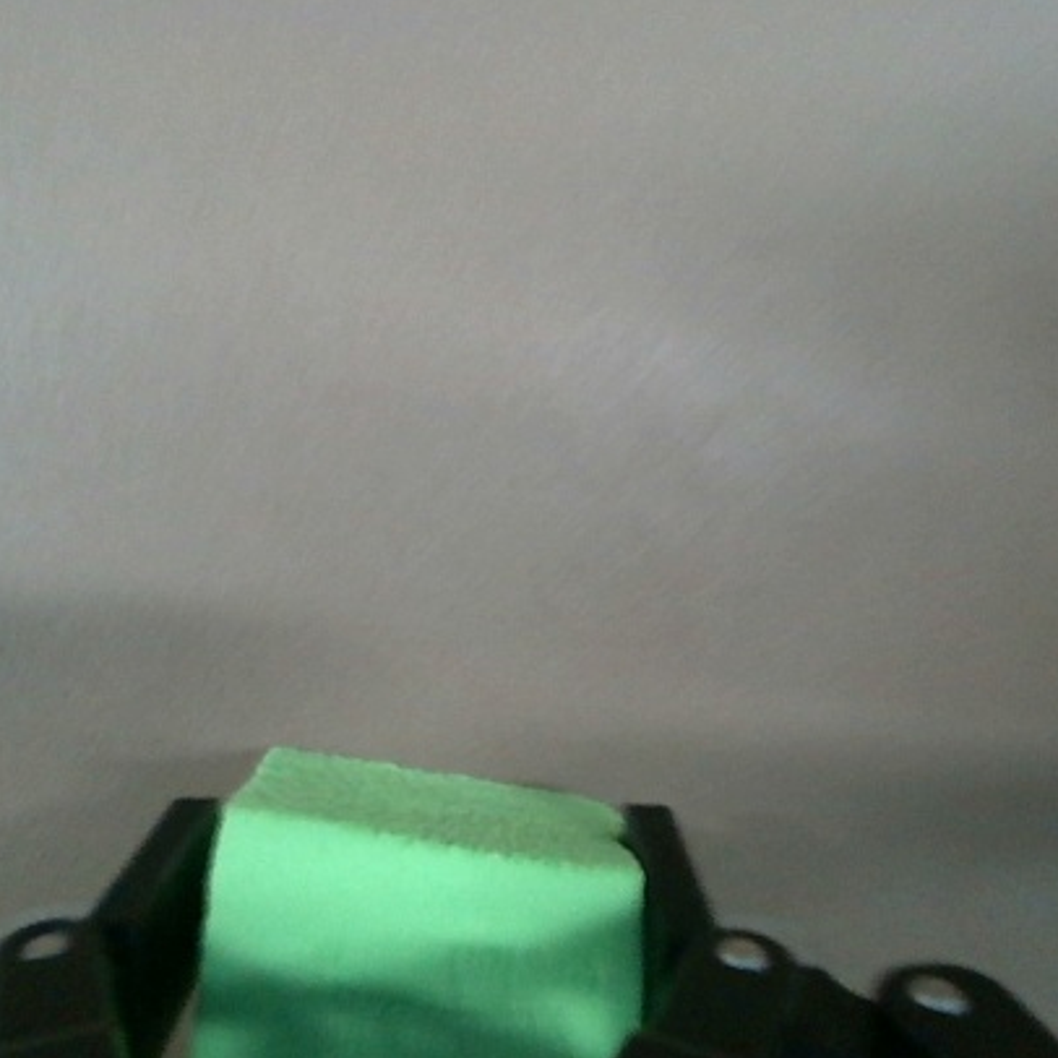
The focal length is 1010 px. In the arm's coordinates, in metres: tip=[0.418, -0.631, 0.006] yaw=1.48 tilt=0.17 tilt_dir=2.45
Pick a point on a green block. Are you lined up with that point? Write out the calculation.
Green block: at (426, 934)
Going straight down, the gripper lands at: (418, 883)
Error right in the picture ≈ 0.000 m
Error up in the picture ≈ 0.006 m (measured in the arm's xy plane; from this camera angle, the point appears below the landing spot)
Picture right, in the arm's axes = (cos(yaw), sin(yaw)) = (cos(1.48), sin(1.48)) = (0.091, 0.996)
Picture up, in the arm's axes = (-sin(yaw), cos(yaw)) = (-0.996, 0.091)
Move = error right · picture right + error up · picture up = 0.000 · (0.091, 0.996) + 0.006 · (-0.996, 0.091) = (-0.006, 0.001) m
New position = tip + move = (0.418, -0.631) + (-0.006, 0.001) = (0.412, -0.630) m
Length of the move = √((-0.006)² + 0.001²) = 0.006 m
Lined up (within 0.02 m)? 0.006 < 0.02, so yes
